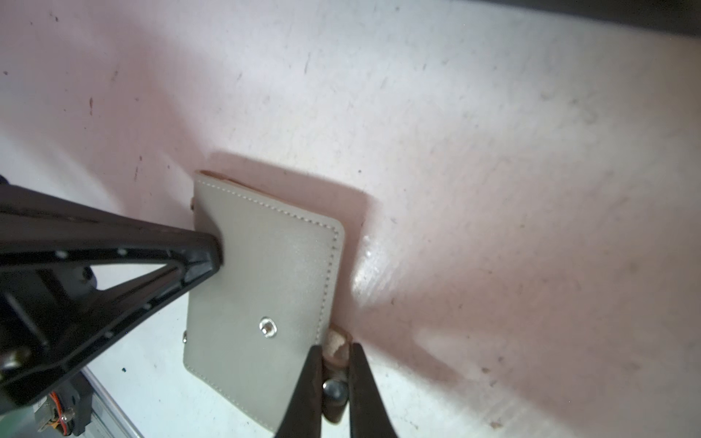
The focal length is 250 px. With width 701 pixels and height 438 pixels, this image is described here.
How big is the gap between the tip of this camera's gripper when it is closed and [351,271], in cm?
3.1

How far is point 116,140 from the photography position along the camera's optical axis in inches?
6.05

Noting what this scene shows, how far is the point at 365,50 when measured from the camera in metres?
0.086

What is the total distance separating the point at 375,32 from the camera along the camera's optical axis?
0.084 meters

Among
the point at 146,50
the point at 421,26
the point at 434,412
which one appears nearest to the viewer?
the point at 421,26

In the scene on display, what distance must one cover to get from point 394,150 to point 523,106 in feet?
0.127

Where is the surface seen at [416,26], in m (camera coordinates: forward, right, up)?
(0.079, 0.025, 0.058)

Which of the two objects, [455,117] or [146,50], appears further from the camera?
[146,50]

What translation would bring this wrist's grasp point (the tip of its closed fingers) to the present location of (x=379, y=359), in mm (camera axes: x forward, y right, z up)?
(11, 17, -6)

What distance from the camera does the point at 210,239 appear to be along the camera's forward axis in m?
0.117

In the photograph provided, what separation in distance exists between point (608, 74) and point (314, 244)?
9.8 centimetres

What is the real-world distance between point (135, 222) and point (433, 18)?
132 millimetres

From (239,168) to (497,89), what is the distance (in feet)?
0.345

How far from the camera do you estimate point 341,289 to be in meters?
0.108

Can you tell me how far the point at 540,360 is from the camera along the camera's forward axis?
0.082 metres

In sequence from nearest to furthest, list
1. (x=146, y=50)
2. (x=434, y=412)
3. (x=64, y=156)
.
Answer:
(x=434, y=412) → (x=146, y=50) → (x=64, y=156)

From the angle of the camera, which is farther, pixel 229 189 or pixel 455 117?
pixel 229 189

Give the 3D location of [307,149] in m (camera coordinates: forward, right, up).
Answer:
(0.100, -0.013, 0.026)

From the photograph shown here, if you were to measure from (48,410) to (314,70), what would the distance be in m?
0.416

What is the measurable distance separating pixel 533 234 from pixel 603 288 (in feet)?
0.077

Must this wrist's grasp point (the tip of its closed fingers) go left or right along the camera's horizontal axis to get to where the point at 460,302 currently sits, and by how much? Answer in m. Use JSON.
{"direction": "right", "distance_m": 0.043}

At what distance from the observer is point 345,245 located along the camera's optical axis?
0.102m

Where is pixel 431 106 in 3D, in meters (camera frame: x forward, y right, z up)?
(0.081, 0.031, 0.034)

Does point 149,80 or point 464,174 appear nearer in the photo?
point 464,174

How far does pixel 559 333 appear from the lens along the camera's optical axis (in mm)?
79

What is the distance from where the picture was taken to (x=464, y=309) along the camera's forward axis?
0.089 m

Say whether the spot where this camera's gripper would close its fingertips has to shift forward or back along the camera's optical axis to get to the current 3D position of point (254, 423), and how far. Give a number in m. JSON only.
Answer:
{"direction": "forward", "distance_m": 0.053}
